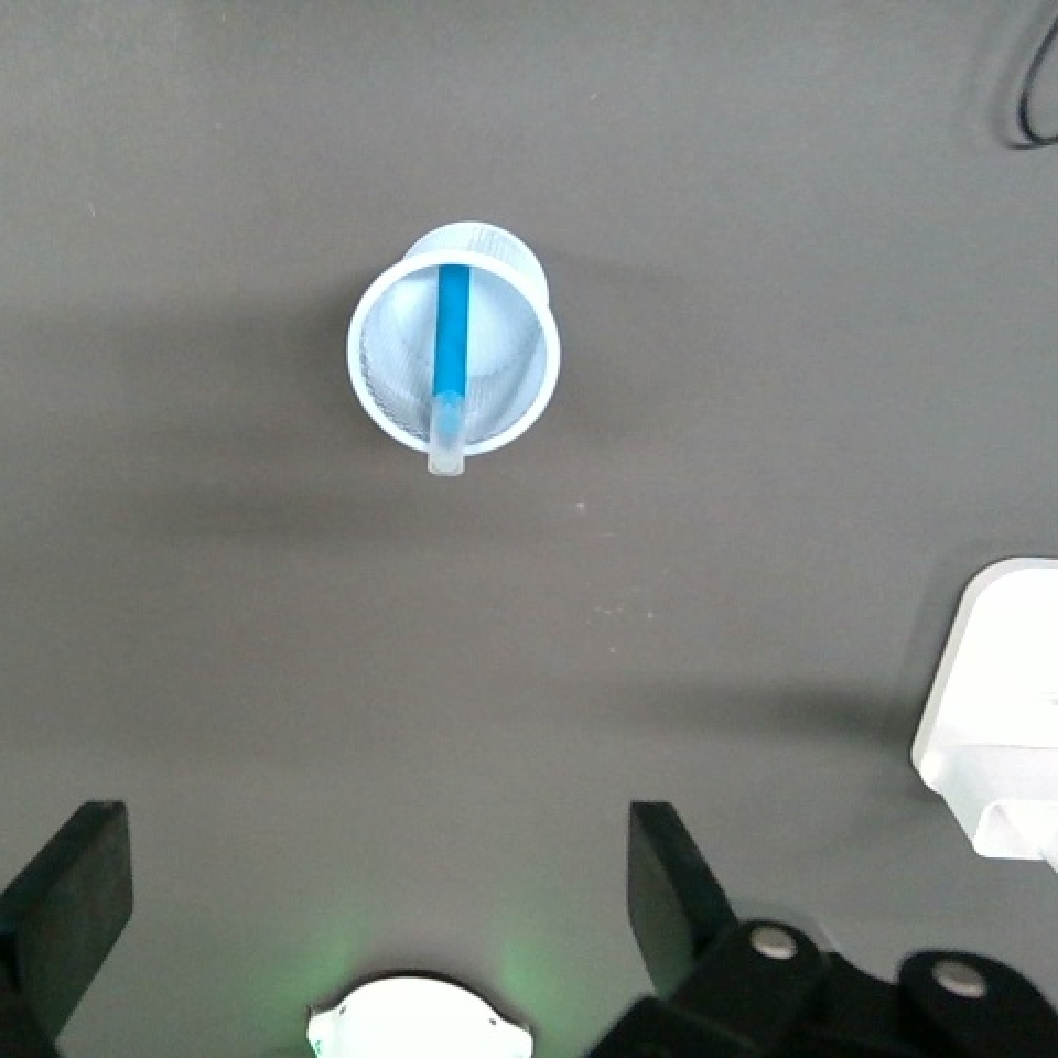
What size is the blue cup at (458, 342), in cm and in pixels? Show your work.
True size: about 9.0 cm
Opposite edges: (388, 267), (534, 423)
Apparent size = sqrt((534 - 388)^2 + (423 - 267)^2) = 214 px
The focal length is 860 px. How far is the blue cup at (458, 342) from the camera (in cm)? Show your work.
Depth = focal length * true size / apparent size = 860 * 9.0 / 214 = 36.2 cm
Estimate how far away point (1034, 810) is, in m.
0.475
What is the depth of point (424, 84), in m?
0.406
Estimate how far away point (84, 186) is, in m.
0.443
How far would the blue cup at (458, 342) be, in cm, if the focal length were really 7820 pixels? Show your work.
Depth = focal length * true size / apparent size = 7820 * 9.0 / 214 = 328.9 cm
